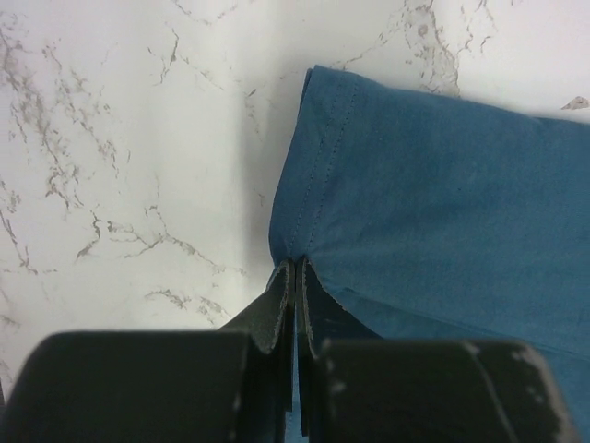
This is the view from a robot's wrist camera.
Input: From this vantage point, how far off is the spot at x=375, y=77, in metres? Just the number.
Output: 0.158
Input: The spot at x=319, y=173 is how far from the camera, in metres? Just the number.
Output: 0.162
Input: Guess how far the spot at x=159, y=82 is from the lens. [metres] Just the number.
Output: 0.159
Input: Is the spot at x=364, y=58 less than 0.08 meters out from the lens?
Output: no
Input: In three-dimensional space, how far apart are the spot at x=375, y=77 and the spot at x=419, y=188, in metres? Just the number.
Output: 0.053
